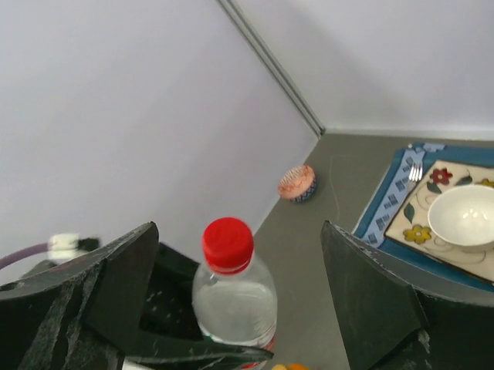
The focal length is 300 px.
Question: Would making a life-size cutout of the red cap at (227, 238) as large as the small patterned bowl at (297, 185) really is require scaling it up?
Answer: Yes.

Question: In a largest-first ranking, would it be wrong to place the small patterned bowl at (297, 185) behind the red cap at (227, 238)?
Answer: Yes.

